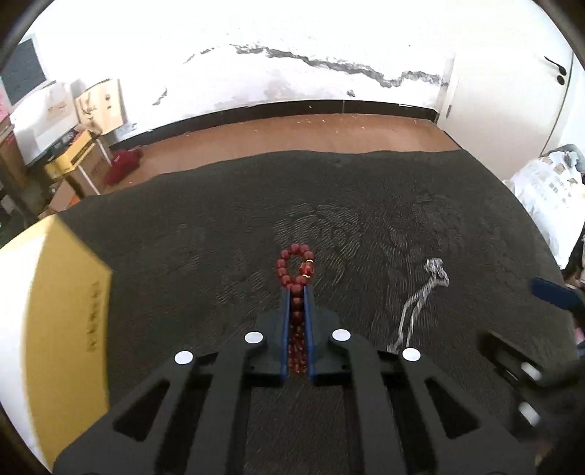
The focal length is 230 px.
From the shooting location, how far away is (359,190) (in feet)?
0.86

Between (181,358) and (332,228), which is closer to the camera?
(181,358)

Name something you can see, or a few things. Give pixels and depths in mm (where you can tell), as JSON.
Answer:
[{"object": "dark patterned cloth", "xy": [366, 205], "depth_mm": 250}, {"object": "yellow box", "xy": [62, 314]}, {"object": "red bead bracelet", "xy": [294, 269]}]

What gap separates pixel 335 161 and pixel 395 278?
183 millimetres

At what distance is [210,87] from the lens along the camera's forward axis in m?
1.06

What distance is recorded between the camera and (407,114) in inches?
53.13

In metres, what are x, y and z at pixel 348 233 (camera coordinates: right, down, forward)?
(0.057, -0.004, 0.227)

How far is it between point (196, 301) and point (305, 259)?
117mm

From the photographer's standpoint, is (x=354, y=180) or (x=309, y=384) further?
(x=354, y=180)

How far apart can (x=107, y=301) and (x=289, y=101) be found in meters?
1.41

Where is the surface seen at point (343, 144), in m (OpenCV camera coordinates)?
(0.268, -0.495, 1.110)

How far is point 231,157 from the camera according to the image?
3.474 feet

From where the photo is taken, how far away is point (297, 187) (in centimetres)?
26.7

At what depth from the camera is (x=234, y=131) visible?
1220 mm

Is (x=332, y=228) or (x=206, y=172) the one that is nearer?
(x=332, y=228)

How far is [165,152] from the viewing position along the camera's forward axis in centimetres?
114.5

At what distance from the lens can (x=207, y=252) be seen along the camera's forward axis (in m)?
0.22

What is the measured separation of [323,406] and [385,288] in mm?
117
